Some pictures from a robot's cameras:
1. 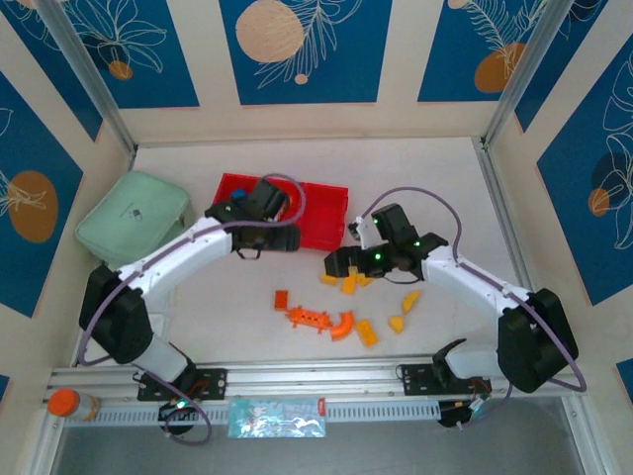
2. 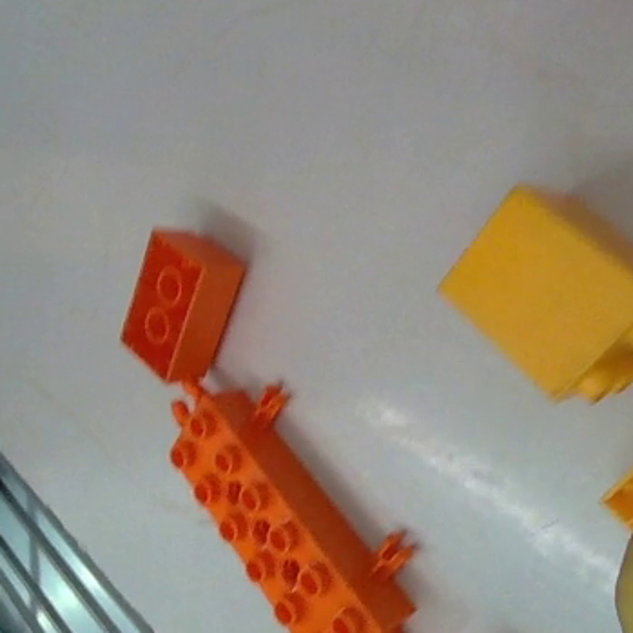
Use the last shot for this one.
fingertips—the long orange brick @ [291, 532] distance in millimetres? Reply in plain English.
roughly 133 mm

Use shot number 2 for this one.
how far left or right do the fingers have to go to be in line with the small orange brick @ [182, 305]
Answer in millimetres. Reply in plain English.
It comes to 30 mm to the left.

